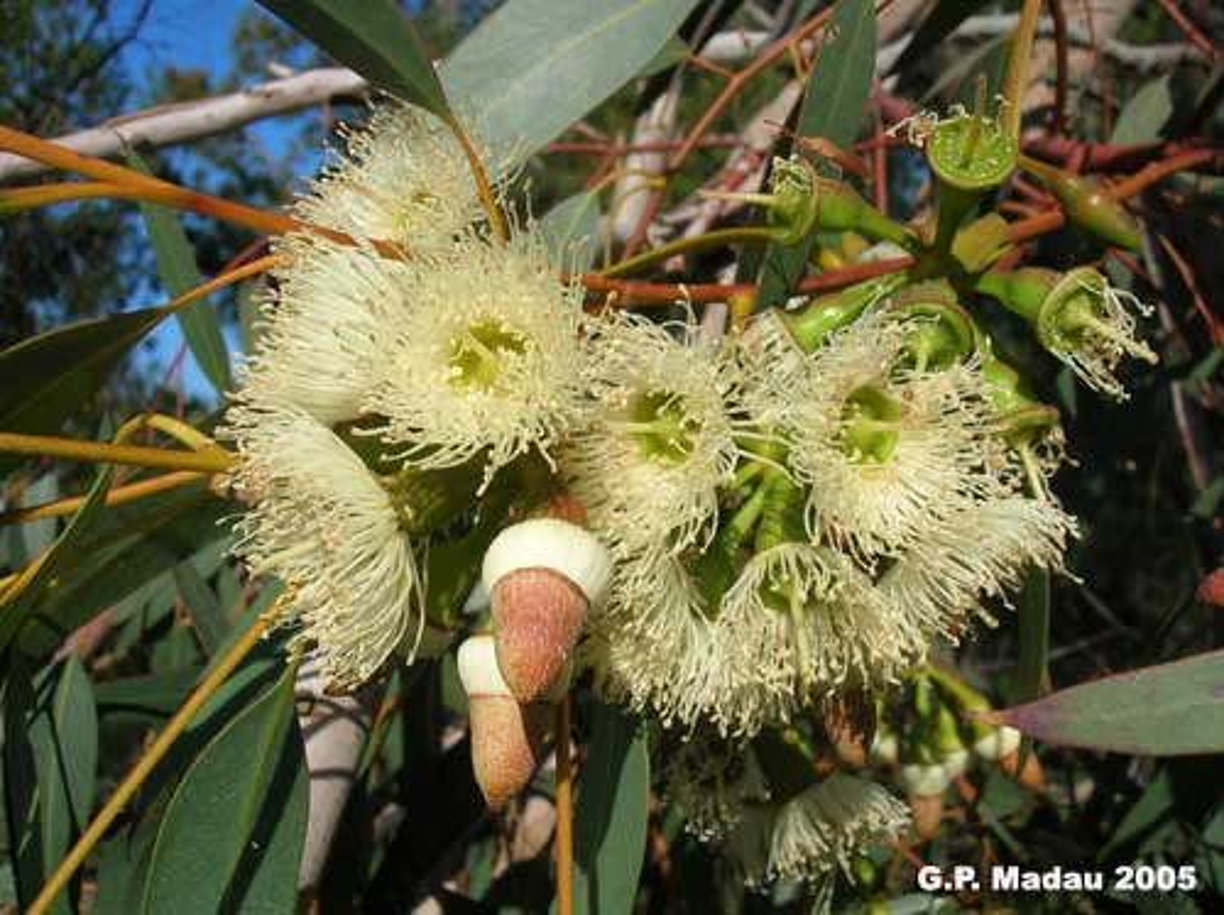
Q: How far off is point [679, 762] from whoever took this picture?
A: 10.5 in
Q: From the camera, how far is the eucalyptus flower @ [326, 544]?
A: 8.4 in
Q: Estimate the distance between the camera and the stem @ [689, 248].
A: 8.8 in
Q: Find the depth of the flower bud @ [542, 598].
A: 7.8 in
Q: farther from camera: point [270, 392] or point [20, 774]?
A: Point [20, 774]
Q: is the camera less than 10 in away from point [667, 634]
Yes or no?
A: Yes
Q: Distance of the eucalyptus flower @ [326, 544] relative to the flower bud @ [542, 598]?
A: 1.3 in
